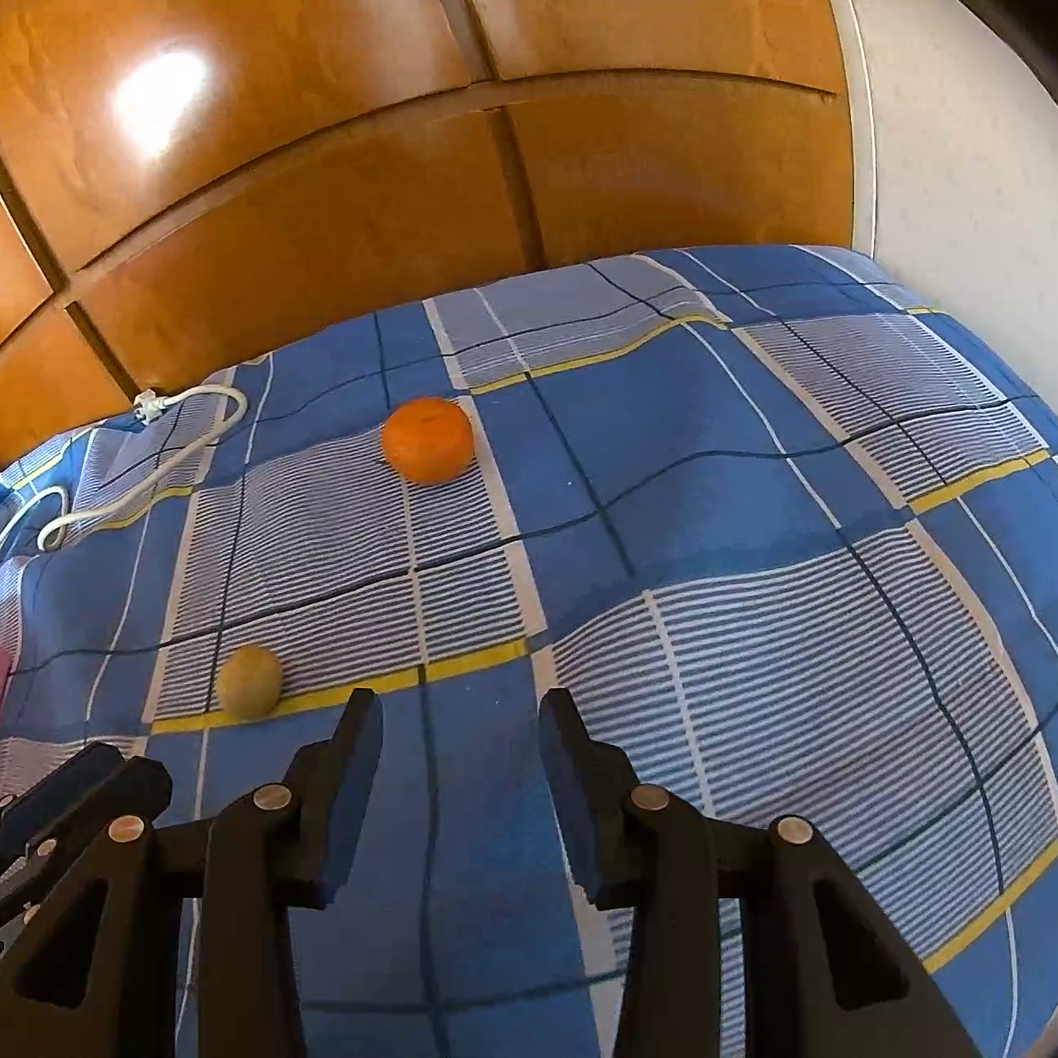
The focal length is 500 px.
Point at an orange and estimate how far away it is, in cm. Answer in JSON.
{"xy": [427, 441], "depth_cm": 20.7}
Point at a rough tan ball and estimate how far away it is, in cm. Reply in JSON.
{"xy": [250, 676], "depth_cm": 16.6}
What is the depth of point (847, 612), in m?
0.134
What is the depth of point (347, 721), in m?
0.103
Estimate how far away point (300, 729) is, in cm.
16.7
